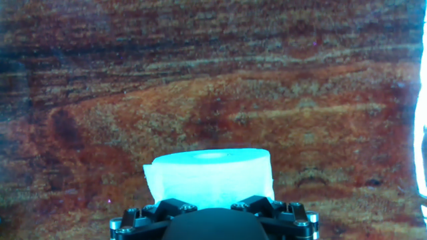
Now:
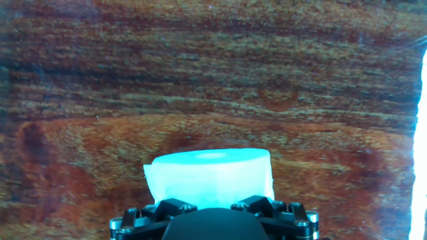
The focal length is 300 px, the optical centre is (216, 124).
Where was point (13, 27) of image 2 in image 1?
[26, 13]
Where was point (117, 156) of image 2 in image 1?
[150, 129]
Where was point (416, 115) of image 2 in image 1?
out of view
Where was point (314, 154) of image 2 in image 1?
[348, 96]
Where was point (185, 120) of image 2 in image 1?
[213, 82]
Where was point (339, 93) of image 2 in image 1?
[363, 30]
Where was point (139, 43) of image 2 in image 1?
[154, 10]
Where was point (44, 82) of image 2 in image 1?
[65, 64]
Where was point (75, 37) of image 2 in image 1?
[89, 14]
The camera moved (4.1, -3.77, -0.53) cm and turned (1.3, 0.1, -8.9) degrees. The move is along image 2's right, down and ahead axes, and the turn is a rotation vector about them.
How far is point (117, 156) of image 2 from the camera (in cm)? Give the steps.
Same point in image 1: (150, 129)
Lens distortion: small
Without the rotation = (150, 129) rotated by (-1.3, -0.1, 8.9) degrees = (149, 125)
Shift in x = 149 − 117 = 32 px
Pixels from centre = 149 − 216 = -67 px
Depth = (focal length × move right − pixels from centre × move ahead) ÷ shift = (300 × 4.1 − (-67) × (-0.53)) ÷ 32 = (1230 − 35.51) ÷ 32 = 1194.49 ÷ 32 = 37.3 cm
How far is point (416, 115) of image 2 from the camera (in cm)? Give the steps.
Same point in image 1: out of view, so can't triangulate
Depth by eye ≈ 37.6 cm
